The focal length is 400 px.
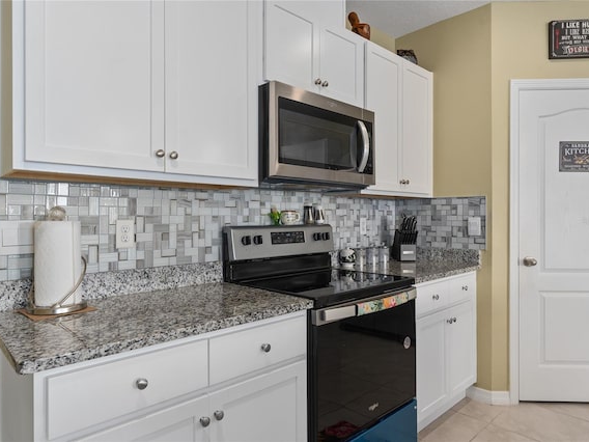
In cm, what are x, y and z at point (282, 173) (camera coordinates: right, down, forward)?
(-5, -20, 174)

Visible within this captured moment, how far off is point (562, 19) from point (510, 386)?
239 cm

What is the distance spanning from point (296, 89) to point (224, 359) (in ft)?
3.91

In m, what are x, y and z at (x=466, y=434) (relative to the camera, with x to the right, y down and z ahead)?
(0.96, 1.19, 2.26)

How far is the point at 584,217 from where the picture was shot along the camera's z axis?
2.61m

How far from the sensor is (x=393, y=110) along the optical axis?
2.52m

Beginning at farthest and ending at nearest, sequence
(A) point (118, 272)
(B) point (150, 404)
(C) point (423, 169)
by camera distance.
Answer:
(C) point (423, 169) > (A) point (118, 272) > (B) point (150, 404)

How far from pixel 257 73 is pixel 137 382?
4.21ft

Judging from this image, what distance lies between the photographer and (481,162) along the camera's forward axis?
271 cm

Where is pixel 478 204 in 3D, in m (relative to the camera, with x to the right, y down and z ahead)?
(1.24, -0.11, 2.73)

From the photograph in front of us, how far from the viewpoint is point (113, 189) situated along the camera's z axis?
1.58 m

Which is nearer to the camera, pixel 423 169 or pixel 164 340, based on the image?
pixel 164 340

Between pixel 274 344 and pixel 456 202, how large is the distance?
1.97 metres

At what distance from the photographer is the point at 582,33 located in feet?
8.47

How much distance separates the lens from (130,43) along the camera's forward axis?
1.33 m

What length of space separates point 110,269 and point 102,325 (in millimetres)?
463

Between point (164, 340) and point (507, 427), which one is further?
point (507, 427)

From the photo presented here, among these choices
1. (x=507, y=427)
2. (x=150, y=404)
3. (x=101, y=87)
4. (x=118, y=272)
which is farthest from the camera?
(x=507, y=427)

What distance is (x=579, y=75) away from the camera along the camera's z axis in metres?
2.61

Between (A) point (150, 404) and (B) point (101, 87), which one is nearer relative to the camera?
(A) point (150, 404)

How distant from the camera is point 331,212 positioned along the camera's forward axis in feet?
8.50

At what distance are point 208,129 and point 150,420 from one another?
3.30ft

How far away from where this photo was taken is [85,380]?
0.95 m
